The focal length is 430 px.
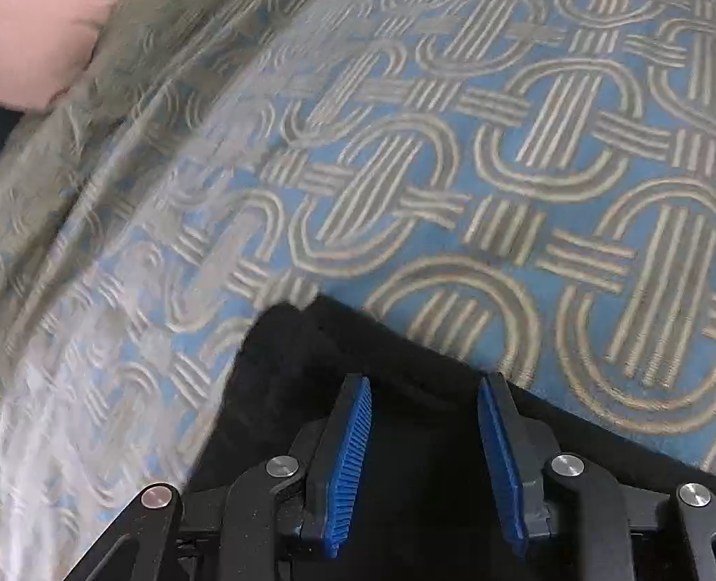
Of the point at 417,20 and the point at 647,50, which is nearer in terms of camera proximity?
the point at 647,50

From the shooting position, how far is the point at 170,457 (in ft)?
0.559

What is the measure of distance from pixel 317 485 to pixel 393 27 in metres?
0.248

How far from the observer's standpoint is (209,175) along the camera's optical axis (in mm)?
241

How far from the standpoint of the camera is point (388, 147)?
18.1 cm

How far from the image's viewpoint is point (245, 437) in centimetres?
14.5

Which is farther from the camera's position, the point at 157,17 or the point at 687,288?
the point at 157,17

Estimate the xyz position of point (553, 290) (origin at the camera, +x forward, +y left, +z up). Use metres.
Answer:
(0.125, -0.062, 0.000)

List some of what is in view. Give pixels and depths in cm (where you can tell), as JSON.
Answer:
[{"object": "pink pillow", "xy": [35, 4]}, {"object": "black pants", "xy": [417, 371], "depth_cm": 12.8}]

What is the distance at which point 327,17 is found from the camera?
0.875ft

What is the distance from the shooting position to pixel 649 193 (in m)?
0.119

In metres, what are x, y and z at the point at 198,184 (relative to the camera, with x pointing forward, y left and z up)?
(0.244, 0.100, 0.063)

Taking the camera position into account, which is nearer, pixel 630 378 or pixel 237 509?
pixel 237 509

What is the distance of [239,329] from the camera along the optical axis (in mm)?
178

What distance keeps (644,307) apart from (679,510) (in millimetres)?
72

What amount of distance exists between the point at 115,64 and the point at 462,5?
350 millimetres

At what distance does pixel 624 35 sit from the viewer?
14.7 centimetres

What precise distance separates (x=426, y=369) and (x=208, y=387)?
0.100 m
